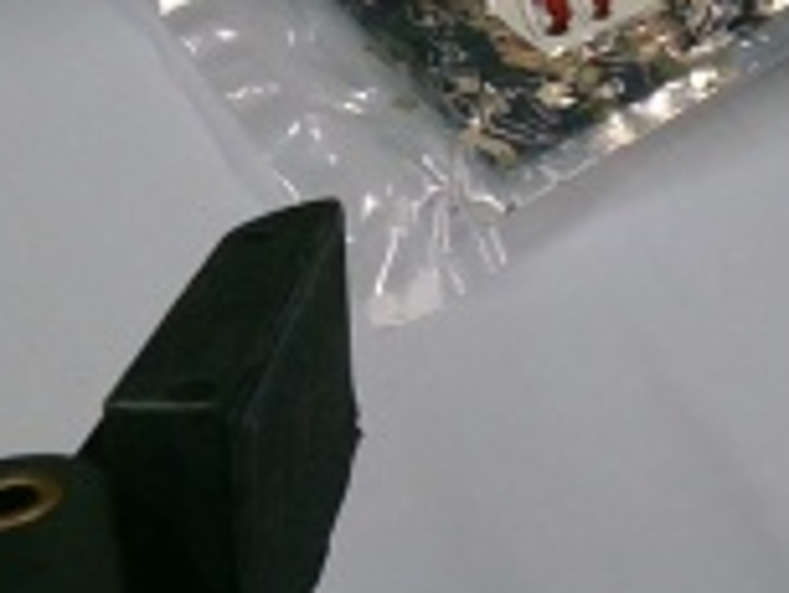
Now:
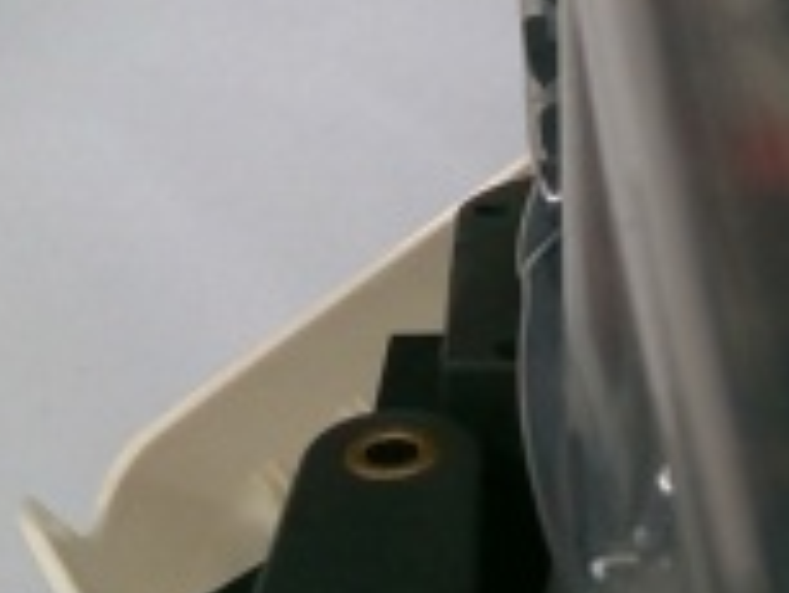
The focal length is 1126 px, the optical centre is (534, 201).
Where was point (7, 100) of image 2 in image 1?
[511, 274]
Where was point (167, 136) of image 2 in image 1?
[704, 388]
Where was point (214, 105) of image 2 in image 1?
[761, 365]
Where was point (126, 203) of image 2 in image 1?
[652, 465]
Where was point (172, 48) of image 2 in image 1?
[710, 273]
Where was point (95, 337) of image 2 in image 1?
out of view
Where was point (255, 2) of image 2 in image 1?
out of view
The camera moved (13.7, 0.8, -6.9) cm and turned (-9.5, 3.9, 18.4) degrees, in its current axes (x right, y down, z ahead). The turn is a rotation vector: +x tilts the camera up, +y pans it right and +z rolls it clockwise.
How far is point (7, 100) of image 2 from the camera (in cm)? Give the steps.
In image 1: (511, 274)
Lens distortion: small
With the camera's turn undone = (511, 274) rotated by (9.5, -3.9, -18.4) degrees = (430, 106)
Disparity in x = 430 − 7 = 423 px
Pixels from centre = 430 − 534 = -104 px
Depth = (focal length × move right − pixels from centre × move ahead) / disparity = (1126 × 13.7 − (-104) × (-6.9)) / 423 = (15426.2 − 717.6) / 423 = 14708.6 / 423 = 34.8 cm
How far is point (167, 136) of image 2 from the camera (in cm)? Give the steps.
In image 1: (704, 388)
Lens distortion: small
With the camera's turn undone = (704, 388) rotated by (9.5, -3.9, -18.4) degrees = (646, 152)
Disparity in x = 646 − 167 = 479 px
Pixels from centre = 646 − 534 = 112 px
Depth = (focal length × move right − pixels from centre × move ahead) / disparity = (1126 × 13.7 − 112 × (-6.9)) / 479 = (15426.2 − (-772.8)) / 479 = 16199 / 479 = 33.8 cm
